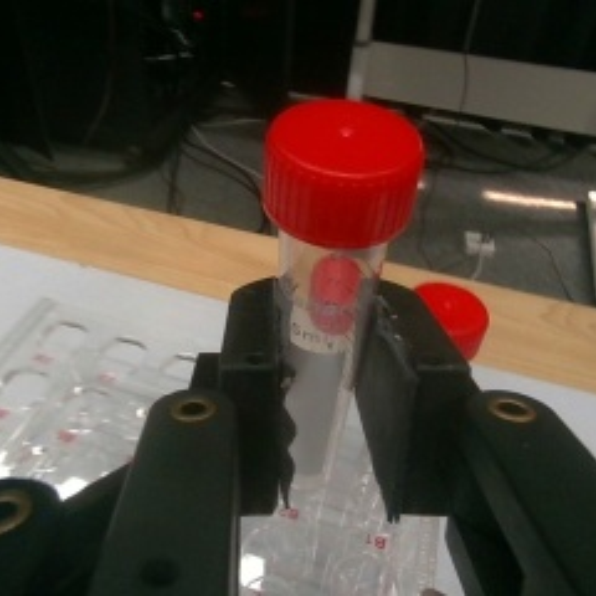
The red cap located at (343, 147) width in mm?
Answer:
16 mm
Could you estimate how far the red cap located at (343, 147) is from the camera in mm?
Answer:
57 mm
